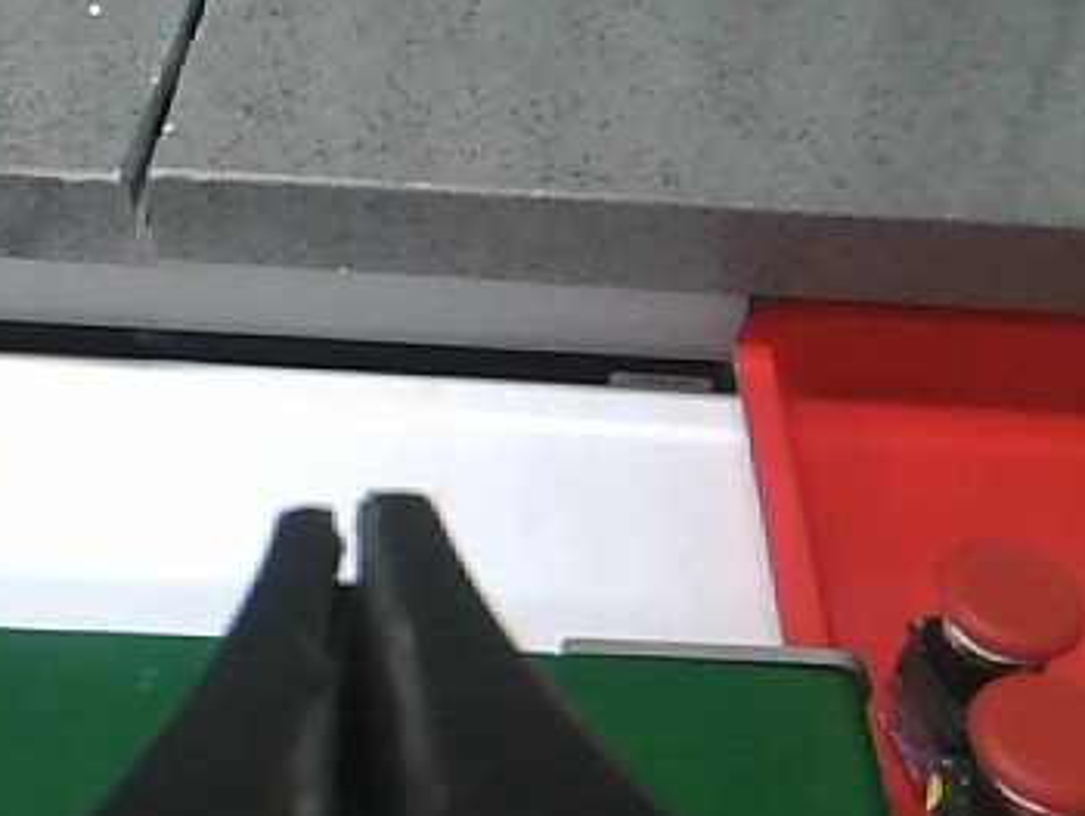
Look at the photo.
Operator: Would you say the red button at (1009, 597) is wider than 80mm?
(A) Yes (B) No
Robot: (B) No
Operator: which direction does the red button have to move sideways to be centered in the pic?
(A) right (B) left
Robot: (B) left
